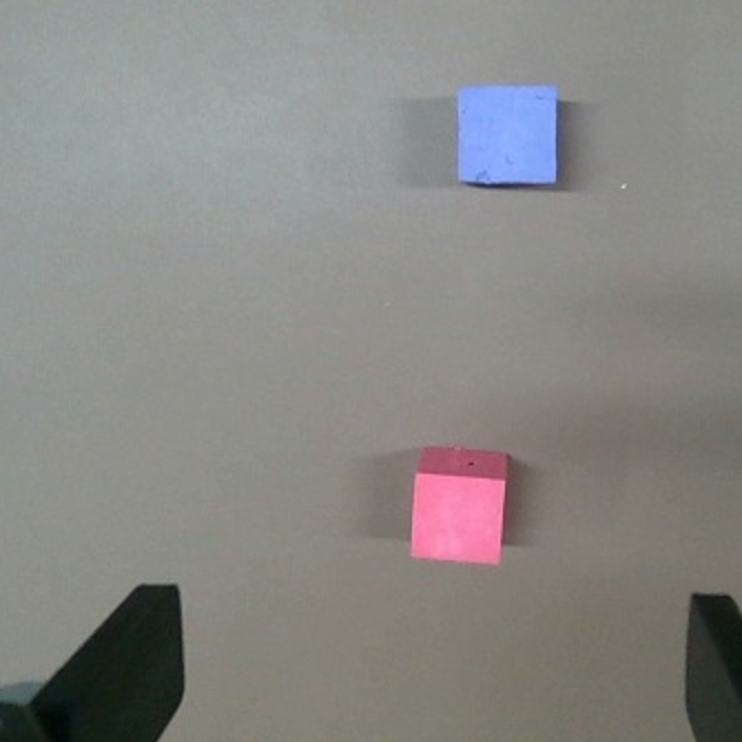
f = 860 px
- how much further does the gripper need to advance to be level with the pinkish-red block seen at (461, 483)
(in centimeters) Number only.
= 39.5
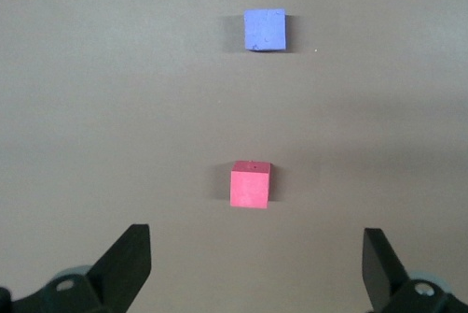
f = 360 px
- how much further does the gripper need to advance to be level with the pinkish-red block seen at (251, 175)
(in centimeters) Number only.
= 40.4
